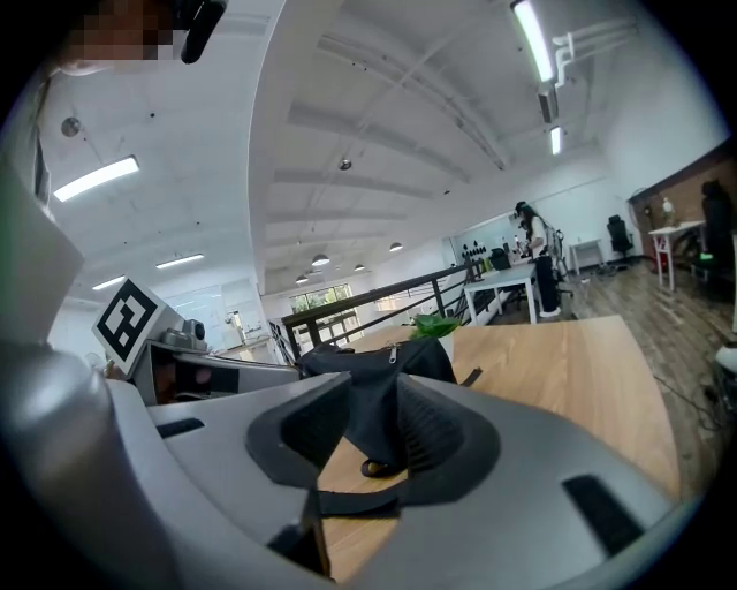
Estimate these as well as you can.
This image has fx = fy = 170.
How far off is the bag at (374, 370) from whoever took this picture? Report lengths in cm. It's 25.6 cm away.
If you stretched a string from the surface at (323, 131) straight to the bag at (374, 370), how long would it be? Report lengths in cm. Approximately 343.2 cm.
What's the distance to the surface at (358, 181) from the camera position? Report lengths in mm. Close to 3960 mm.
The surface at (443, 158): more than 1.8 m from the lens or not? yep
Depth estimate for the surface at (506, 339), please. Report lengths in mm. Somewhere near 480 mm.
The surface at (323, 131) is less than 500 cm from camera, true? yep
